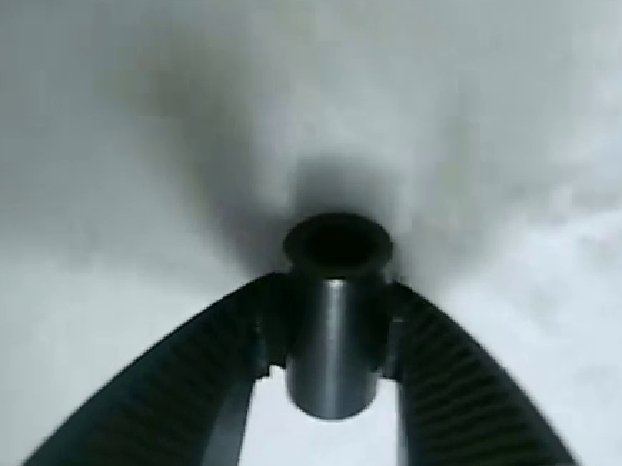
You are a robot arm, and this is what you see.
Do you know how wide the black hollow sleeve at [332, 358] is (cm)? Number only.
1.8
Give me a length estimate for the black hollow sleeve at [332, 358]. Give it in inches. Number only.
1.6
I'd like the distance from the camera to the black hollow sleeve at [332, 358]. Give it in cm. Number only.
12.0
